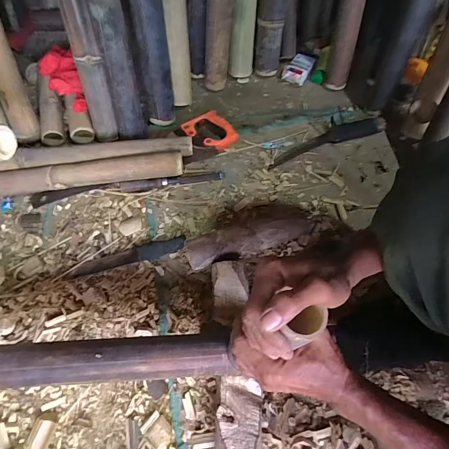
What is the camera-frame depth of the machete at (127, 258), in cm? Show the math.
Edges: (70, 271), (184, 243)
Real size across the line of sight ≈ 24.8 cm
Apparent size = √((184 − 70)² + (271 − 243)²) = 117 px
Focal length ≈ 330 px
Depth = focal length × real size ÷ apparent size = 330 × 24.8 ÷ 117 = 69.9 cm
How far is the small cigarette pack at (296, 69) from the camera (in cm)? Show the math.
Edges: (304, 54), (291, 83)
Real size across the line of sight ≈ 9.1 cm
Apparent size = √((304 − 291)² + (83 − 54)²) = 32 px
Depth = focal length × real size ÷ apparent size = 330 × 9.1 ÷ 32 = 93.8 cm
